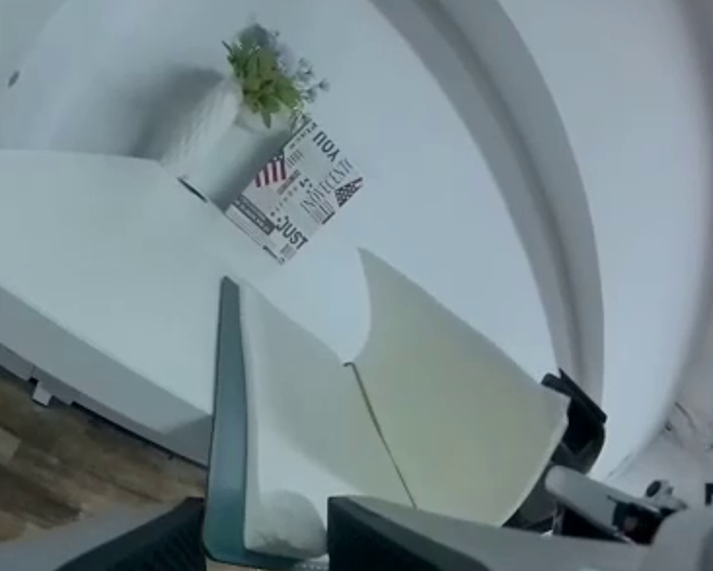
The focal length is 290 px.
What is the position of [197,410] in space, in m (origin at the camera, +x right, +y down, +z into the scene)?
(-0.064, 0.050, 0.100)

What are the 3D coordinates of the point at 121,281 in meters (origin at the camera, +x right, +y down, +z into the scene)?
(-0.110, -0.007, 0.113)

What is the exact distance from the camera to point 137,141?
483mm

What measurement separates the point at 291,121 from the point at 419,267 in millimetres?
490

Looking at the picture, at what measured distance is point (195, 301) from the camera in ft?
0.535

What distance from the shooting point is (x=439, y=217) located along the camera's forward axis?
2.679 ft

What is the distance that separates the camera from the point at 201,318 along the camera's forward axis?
0.499 feet

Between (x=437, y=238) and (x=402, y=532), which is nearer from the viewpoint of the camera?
(x=402, y=532)

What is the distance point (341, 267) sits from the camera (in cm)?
75.6

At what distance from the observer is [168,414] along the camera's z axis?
89 mm

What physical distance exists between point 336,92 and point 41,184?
0.629 m

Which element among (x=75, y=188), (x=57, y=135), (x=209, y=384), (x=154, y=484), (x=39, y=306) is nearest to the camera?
(x=39, y=306)

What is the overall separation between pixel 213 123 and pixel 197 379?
51.2 centimetres

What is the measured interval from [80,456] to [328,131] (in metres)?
1.047

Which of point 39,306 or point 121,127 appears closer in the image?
point 39,306

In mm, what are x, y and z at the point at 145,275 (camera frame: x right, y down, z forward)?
(-113, -11, 136)

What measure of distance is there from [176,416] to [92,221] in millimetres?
129

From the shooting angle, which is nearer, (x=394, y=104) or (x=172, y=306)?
(x=172, y=306)

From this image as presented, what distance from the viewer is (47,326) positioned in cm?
6.4

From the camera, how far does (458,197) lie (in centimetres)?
82.0

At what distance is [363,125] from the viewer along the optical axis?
0.661 m

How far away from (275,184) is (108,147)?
1.178ft

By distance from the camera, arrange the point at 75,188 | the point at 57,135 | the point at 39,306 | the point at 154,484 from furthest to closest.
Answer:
the point at 154,484 → the point at 57,135 → the point at 75,188 → the point at 39,306
